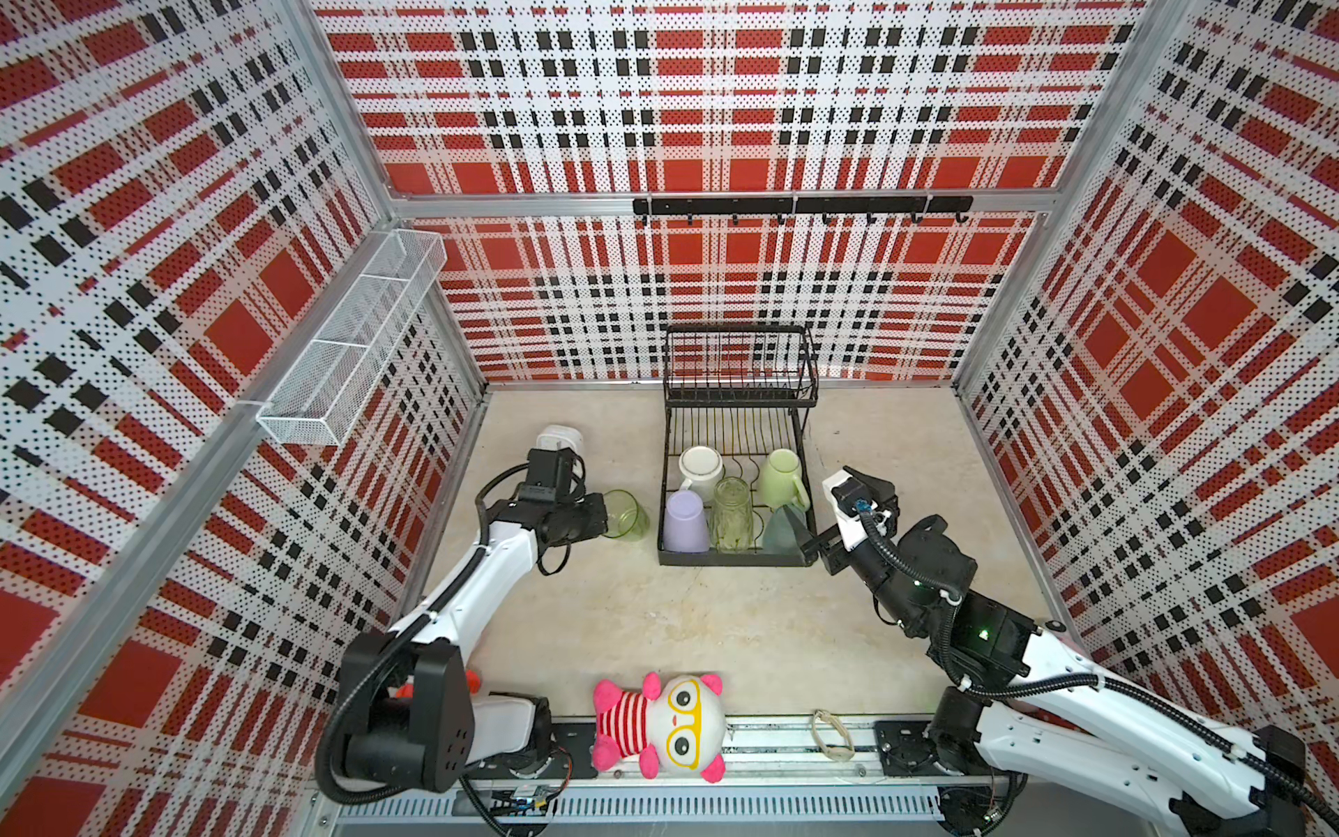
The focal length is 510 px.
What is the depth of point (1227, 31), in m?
0.643
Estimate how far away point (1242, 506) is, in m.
0.631
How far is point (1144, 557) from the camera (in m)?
0.775
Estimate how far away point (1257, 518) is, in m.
0.613
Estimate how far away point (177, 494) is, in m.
0.540
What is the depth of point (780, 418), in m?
1.133
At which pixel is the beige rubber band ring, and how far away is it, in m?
(839, 754), 0.731 m
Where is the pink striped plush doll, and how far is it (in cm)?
(678, 723), 70.2 cm
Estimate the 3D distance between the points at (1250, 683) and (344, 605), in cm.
125.1
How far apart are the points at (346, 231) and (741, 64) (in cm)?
67.5
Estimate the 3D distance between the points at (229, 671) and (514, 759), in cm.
35.6
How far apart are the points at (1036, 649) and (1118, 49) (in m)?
0.872
